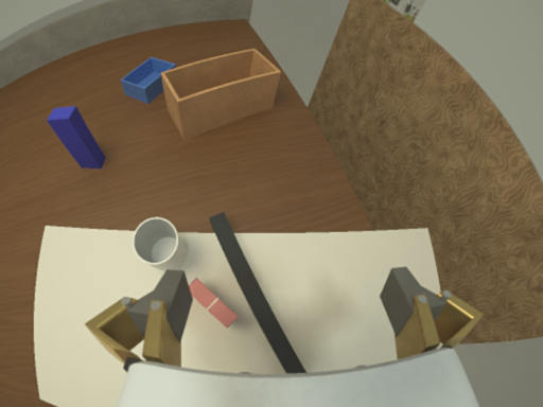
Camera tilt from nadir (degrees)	27
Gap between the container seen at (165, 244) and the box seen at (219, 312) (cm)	2.6
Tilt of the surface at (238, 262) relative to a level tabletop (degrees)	1
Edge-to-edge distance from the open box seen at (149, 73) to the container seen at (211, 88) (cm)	4.1
